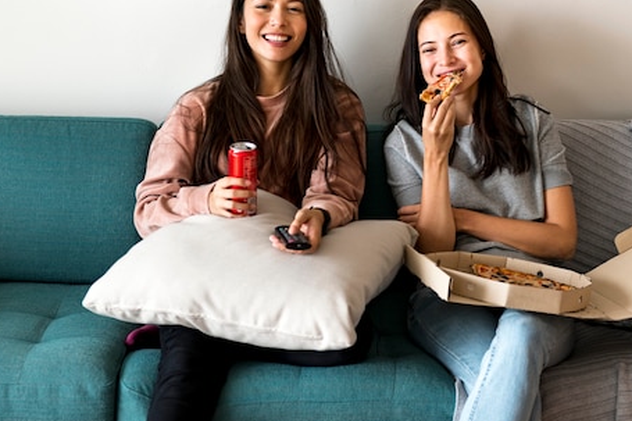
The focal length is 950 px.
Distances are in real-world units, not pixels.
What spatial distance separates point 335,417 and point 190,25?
123 cm

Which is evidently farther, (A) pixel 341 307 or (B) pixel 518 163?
(B) pixel 518 163

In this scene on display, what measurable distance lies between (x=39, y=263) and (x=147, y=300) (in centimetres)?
65

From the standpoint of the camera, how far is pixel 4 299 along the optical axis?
7.67ft

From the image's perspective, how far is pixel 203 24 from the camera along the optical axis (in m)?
2.62

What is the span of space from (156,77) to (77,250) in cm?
56

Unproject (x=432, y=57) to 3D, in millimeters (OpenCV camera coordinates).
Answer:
(285, -373, 2313)

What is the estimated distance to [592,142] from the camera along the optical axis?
2492 millimetres

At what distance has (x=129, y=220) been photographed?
2.42m

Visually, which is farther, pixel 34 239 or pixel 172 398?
pixel 34 239

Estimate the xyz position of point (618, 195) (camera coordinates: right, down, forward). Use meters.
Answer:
(0.79, -0.04, 2.46)

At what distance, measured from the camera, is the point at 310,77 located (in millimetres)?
2334

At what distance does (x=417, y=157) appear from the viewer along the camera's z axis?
232cm

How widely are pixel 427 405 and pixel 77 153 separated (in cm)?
111

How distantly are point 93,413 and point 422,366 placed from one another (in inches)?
26.8

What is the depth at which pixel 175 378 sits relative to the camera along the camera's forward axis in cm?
188

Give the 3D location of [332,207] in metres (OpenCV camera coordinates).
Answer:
(0.04, -0.01, 2.19)

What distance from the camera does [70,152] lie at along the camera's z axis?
243 centimetres

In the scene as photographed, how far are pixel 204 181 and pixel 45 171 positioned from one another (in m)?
0.44

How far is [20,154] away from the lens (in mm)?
2419

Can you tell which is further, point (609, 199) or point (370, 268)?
point (609, 199)
